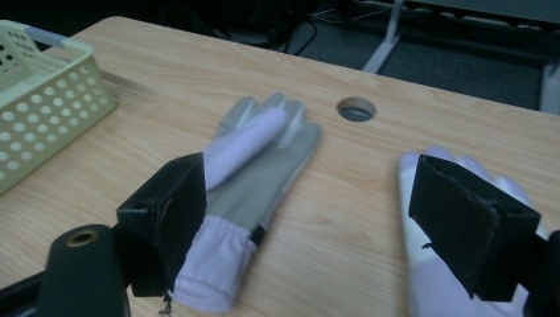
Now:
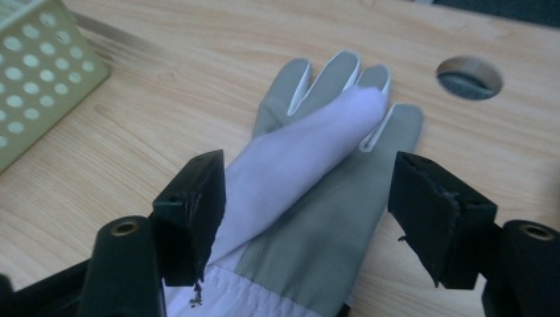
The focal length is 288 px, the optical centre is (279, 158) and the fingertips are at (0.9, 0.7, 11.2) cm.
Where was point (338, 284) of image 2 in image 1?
[257, 214]
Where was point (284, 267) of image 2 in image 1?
[225, 206]
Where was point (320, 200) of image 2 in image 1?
[250, 173]
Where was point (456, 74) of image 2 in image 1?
[355, 108]
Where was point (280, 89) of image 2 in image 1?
[233, 114]
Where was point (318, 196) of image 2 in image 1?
[250, 170]
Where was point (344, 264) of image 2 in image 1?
[260, 204]
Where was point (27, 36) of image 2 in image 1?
[70, 79]
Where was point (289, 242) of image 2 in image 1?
[230, 194]
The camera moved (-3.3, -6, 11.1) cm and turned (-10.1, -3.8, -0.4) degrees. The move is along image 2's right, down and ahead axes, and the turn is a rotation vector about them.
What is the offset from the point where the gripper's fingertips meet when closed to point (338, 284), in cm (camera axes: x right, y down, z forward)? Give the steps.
In image 1: (257, 214)
Lens distortion: small
Without the rotation = (257, 214) rotated by (10.1, 3.8, 0.4) degrees = (276, 162)
Shift in y = 162 - 284 = -122 px
Pixels from centre = 162 - 158 = 4 px
Depth = (focal length * move down - pixels from centre * move ahead) / shift = (288 * (-6) - 4 * 11.1) / (-122) = (-1728 - 44.4) / (-122) = -1772.4 / (-122) = 14.5 cm
Right of the camera = (x - centre x) * depth / focal length = (338 - 279) * 14.5 / 288 = 3.0 cm
Down from the camera = (y - centre y) * depth / focal length = (284 - 158) * 14.5 / 288 = 6.3 cm
Offset = (right, down, depth) - fingertips = (3.0, 6.3, 14.5) - (0.9, 0.7, 11.2) = (2.1, 5.6, 3.3) cm
Between the fingers? no
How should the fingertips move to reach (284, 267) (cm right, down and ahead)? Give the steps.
In image 1: (225, 206)
Lens distortion: small
Without the rotation = (225, 206) rotated by (10.1, 3.8, 0.4) degrees = (245, 154)
Shift in y = 154 - 267 = -113 px
Pixels from centre = 154 - 158 = -4 px
Depth = (focal length * move down - pixels from centre * move ahead) / shift = (288 * (-6) - (-4) * 11.1) / (-113) = (-1728 - (-44.4)) / (-113) = -1683.6 / (-113) = 14.9 cm
Right of the camera = (x - centre x) * depth / focal length = (284 - 279) * 14.9 / 288 = 0.3 cm
Down from the camera = (y - centre y) * depth / focal length = (267 - 158) * 14.9 / 288 = 5.6 cm
Offset = (right, down, depth) - fingertips = (0.3, 5.6, 14.9) - (0.9, 0.7, 11.2) = (-0.6, 4.9, 3.7) cm
Between the fingers? no
